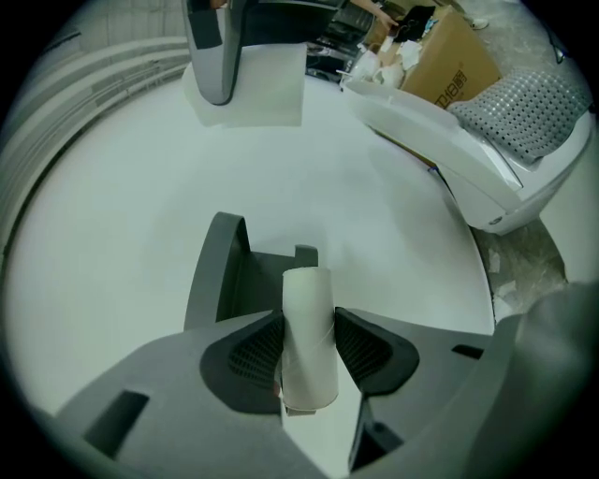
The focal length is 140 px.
Report the depth value at point (396, 276).
A: 8.7 in
B: 4.1 in
-> A: 8.7 in
distance from camera to point (258, 327)?
A: 3.0 in
B: 1.4 in
C: 0.3 in
D: 0.6 in
-> A: 3.0 in
Which has the larger distance to the camera, point (271, 157) or point (299, 280)?
A: point (271, 157)
B: point (299, 280)
-> A: point (271, 157)
Depth of point (302, 341) from the viewer?
A: 7.0 in
B: 3.8 in
-> B: 3.8 in
distance camera point (336, 313)
A: 1.0 in
B: 0.5 in
C: 4.2 in
D: 2.1 in
-> C: 4.2 in
